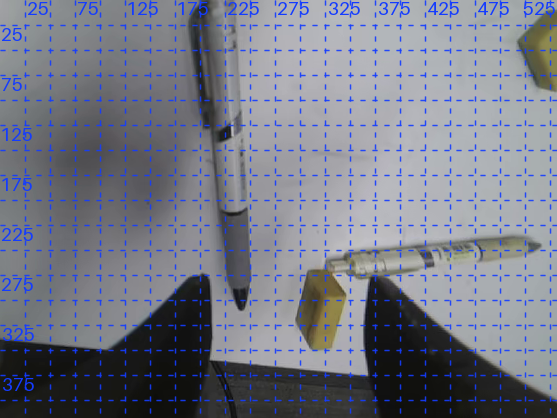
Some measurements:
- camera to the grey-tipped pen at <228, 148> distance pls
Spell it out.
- One hundred sixty-seven millimetres.
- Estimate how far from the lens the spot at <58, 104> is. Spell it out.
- One hundred forty-five millimetres.
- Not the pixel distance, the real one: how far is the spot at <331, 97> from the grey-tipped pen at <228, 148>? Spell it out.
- Fifty millimetres.
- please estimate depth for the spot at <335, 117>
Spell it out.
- One hundred eighty-five millimetres.
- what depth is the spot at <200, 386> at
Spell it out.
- One hundred nine millimetres.
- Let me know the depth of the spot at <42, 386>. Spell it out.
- One hundred eighty-nine millimetres.
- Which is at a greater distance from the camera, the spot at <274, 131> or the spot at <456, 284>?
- The spot at <456, 284>.
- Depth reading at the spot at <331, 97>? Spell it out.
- One hundred eighty millimetres.
